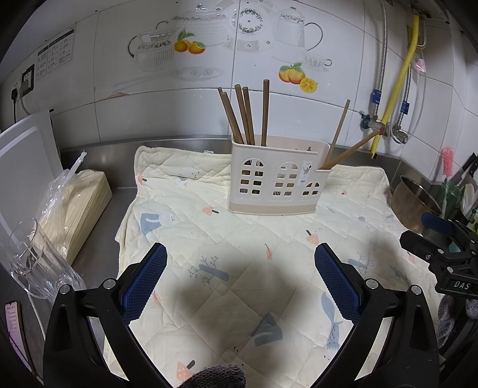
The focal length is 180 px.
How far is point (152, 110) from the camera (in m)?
0.341
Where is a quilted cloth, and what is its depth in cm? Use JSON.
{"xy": [241, 294], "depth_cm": 22.3}
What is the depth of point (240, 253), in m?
0.282
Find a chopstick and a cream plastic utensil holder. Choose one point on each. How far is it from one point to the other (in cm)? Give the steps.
Chopstick: at (344, 113), depth ≈ 28.9 cm
Cream plastic utensil holder: at (277, 178), depth ≈ 31.6 cm
Offset across the image ≈ 18.4 cm
Depth offset = 31.6 - 28.9 = 2.7 cm
Straight-line distance = √(offset across the image² + depth offset²) = √(18.4² + 2.7²) = 18.6 cm
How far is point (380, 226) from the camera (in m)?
0.352
